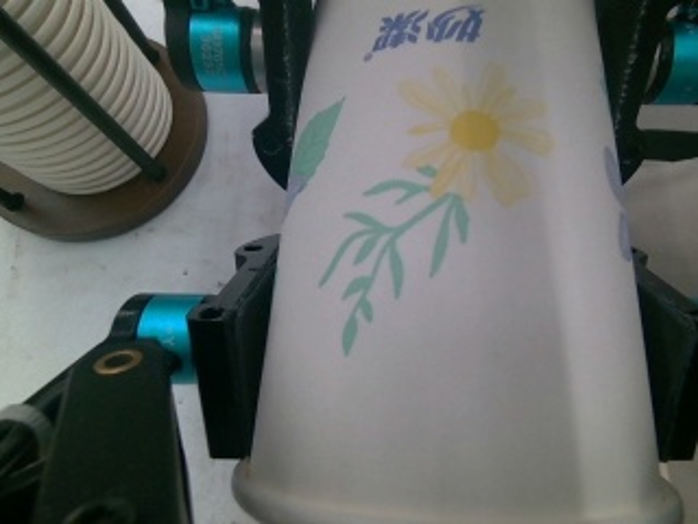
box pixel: Box not visible.
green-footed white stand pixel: Not in this picture.
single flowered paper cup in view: 1.
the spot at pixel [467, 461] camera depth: 5 centimetres.
